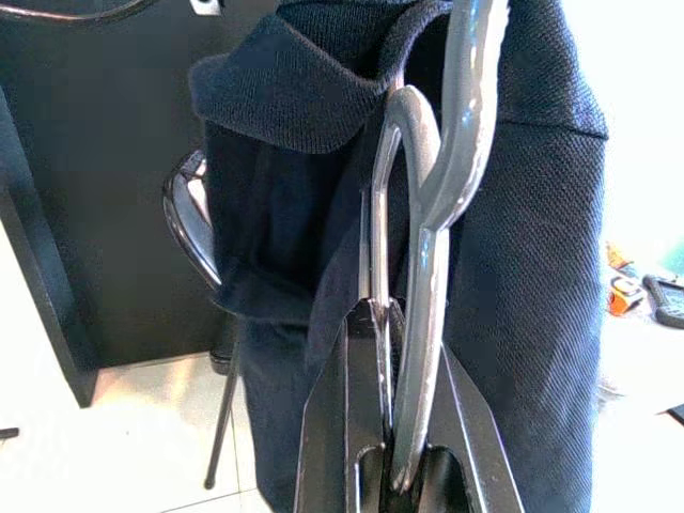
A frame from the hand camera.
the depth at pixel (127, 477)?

0.922 m.

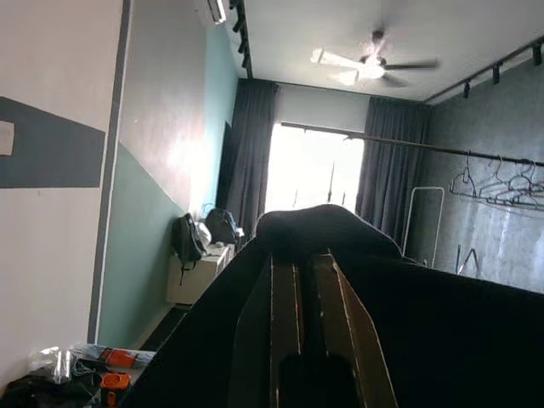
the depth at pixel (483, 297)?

0.105 m.

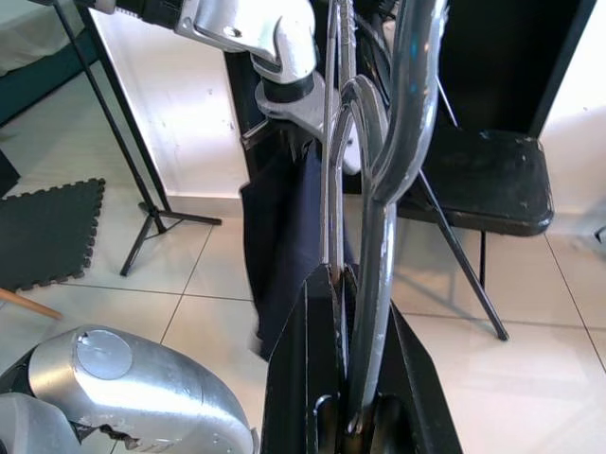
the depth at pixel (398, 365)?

0.066 m.

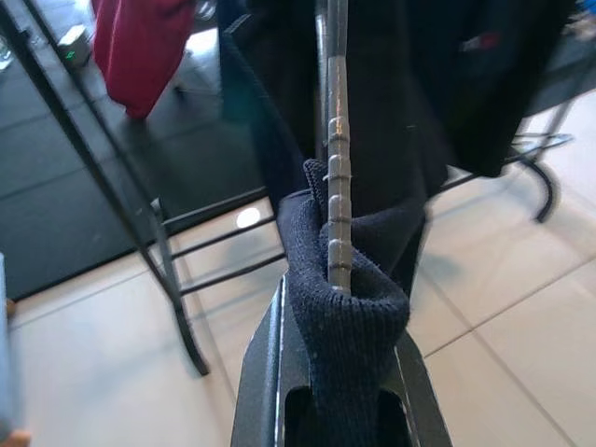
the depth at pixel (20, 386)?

0.885 m.

